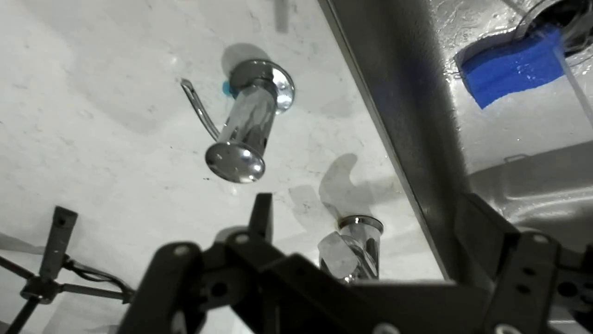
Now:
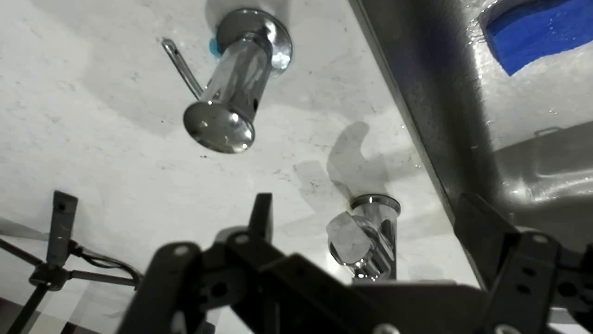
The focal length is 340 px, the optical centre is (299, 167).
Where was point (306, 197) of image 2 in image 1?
[299, 217]
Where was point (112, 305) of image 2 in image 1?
[96, 320]
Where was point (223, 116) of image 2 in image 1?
[238, 153]
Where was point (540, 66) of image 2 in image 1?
[508, 101]
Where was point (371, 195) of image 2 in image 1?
[357, 216]
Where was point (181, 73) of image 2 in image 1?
[195, 109]
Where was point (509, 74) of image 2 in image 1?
[482, 107]
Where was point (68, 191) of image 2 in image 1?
[69, 207]
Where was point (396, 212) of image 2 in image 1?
[379, 232]
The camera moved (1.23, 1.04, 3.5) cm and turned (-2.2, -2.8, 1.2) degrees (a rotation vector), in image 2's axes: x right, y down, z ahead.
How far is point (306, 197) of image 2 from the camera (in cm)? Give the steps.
In image 1: (299, 217)
Lens distortion: small
Without the rotation = (299, 217) rotated by (2.2, 2.8, -1.2) degrees = (316, 204)
Disparity in x = 316 - 306 = 10 px
Pixels from centre = 316 - 299 = 17 px
Depth = (focal length · move right - pixels from centre · move ahead) / disparity = (340 · 1.23 - 17 · 3.5) / 10 = (418.2 - 59.5) / 10 = 358.7 / 10 = 35.9 cm
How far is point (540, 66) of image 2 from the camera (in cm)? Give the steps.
In image 1: (508, 101)
Lens distortion: small
Without the rotation = (508, 101) rotated by (2.2, 2.8, -1.2) degrees = (532, 80)
Disparity in y = 80 - 66 = 14 px
Pixels from centre = 80 - 167 = -87 px
Depth = (focal length · move down - pixels from centre · move ahead) / disparity = (340 · 1.04 - (-87) · 3.5) / 14 = (353.6 - (-304.5)) / 14 = 658.1 / 14 = 47.0 cm
